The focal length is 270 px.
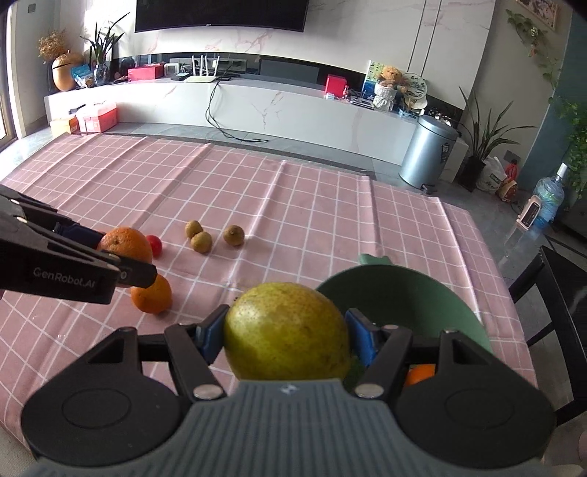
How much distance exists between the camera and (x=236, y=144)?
1.517m

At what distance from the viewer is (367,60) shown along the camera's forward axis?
4.732ft

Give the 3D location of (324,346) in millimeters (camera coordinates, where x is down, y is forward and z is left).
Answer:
(39, 104, -14)

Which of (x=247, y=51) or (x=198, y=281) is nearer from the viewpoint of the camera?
(x=198, y=281)

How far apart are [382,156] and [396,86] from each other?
19.25 inches

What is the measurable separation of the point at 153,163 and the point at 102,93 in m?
1.796

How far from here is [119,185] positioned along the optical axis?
1.396ft

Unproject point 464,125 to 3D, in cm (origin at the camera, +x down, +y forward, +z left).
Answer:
(-88.3, 156.2, -127.4)

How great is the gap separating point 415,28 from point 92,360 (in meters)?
2.035

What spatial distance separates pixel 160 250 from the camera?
323 mm

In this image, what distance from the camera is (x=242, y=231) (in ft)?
1.158

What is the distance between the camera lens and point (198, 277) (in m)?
0.315

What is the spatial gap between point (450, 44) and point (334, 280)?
1972 mm

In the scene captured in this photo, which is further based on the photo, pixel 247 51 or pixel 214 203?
pixel 247 51

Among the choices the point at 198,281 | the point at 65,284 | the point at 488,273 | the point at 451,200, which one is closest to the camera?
the point at 65,284

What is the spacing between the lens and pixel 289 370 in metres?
0.099

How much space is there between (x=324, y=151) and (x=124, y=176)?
135.0cm

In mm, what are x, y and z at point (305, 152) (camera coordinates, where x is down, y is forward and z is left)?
(-557, 1558, -95)

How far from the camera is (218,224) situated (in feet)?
1.268

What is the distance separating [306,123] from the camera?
5.163 ft

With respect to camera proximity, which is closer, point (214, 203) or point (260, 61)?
point (214, 203)

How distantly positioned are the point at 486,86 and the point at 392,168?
3.443ft

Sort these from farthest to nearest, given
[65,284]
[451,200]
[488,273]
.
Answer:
1. [451,200]
2. [488,273]
3. [65,284]
